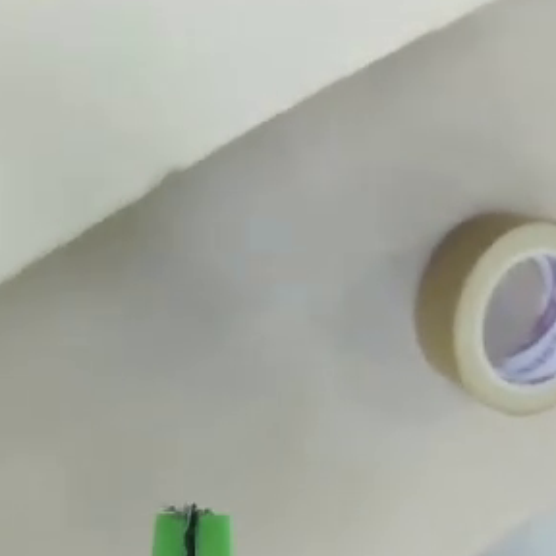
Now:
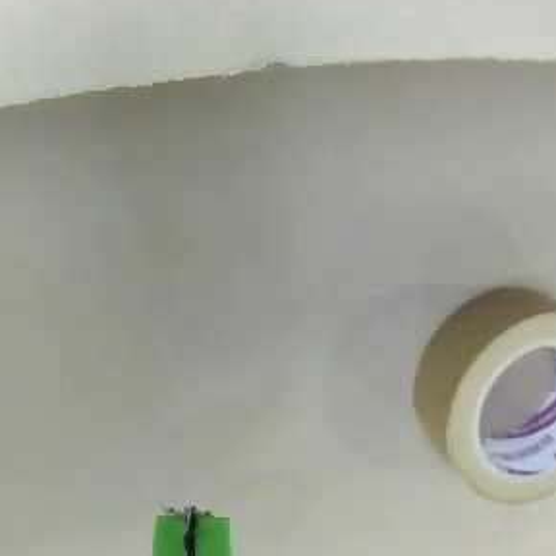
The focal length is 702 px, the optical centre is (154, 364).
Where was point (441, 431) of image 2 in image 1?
[453, 368]
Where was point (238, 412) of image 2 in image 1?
[274, 431]
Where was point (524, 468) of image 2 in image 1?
[545, 373]
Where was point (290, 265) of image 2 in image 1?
[264, 290]
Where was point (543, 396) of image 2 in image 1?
[538, 300]
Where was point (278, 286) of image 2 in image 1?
[262, 312]
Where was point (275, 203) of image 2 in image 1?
[228, 244]
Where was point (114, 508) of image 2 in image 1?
hidden
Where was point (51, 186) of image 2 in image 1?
[33, 311]
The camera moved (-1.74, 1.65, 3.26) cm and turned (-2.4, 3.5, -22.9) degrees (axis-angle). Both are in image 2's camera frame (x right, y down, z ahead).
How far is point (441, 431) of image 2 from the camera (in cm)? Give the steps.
Match in image 1: (453, 368)
Lens distortion: too large to triangulate
Estimated depth ≈ 34.7 cm
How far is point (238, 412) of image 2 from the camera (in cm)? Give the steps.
Match in image 1: (274, 431)
Lens distortion: small
Without the rotation = (274, 431) rotated by (2.4, -3.5, 22.9) degrees = (202, 434)
Disparity in x = 202 − 238 = -36 px
Pixels from centre = 202 − 154 = 48 px
Depth = (focal length × move right − pixels from centre × move ahead) / disparity = (702 × (-1.74) − 48 × 3.26) / (-36) = (-1221.48 − 156.48) / (-36) = -1377.96 / (-36) = 38.3 cm
